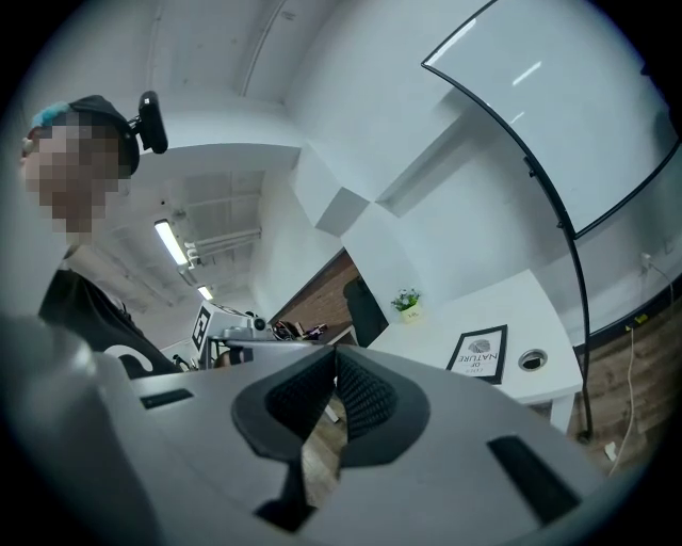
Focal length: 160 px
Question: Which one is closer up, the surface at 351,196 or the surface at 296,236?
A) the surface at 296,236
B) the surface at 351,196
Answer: B)

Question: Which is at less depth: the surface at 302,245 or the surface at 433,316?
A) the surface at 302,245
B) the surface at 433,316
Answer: B)

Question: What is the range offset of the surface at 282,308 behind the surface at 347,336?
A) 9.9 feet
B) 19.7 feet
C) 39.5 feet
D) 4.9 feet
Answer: D)

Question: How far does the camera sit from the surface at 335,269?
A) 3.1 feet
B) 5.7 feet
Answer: B)

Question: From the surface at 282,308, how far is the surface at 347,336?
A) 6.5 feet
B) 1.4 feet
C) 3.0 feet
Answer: A)

